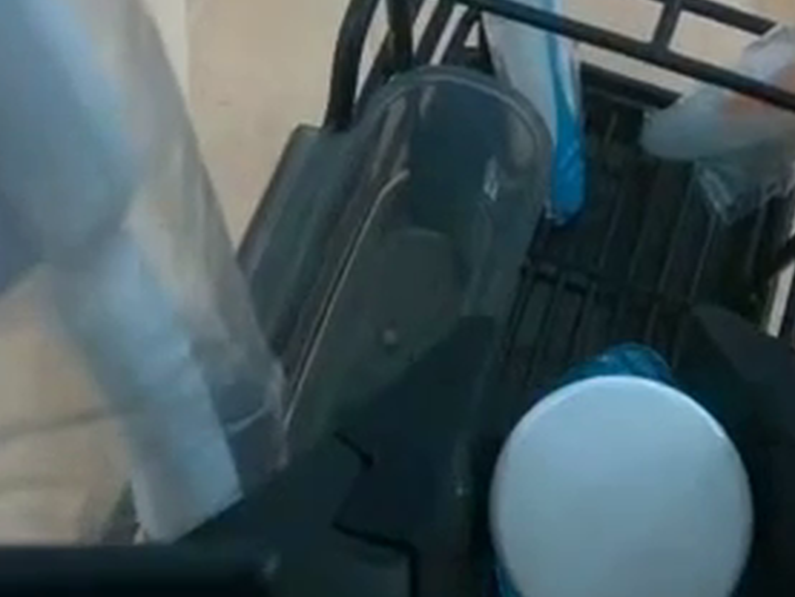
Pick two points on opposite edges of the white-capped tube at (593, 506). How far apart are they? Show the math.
Physical size ≈ 2.2 cm
Endpoints: (489, 526), (746, 479)
Size in the image = √((746 − 489)² + (526 − 479)²) = 261 px
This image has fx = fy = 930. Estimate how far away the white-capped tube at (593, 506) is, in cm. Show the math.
Distance = focal length × physical size ÷ size in the image = 930 × 2.2 ÷ 261 = 7.8 cm
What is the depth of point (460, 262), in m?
0.117
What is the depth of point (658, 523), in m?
0.077
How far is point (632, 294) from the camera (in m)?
0.196
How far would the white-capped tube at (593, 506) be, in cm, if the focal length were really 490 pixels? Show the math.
Distance = focal length × physical size ÷ size in the image = 490 × 2.2 ÷ 261 = 4.1 cm
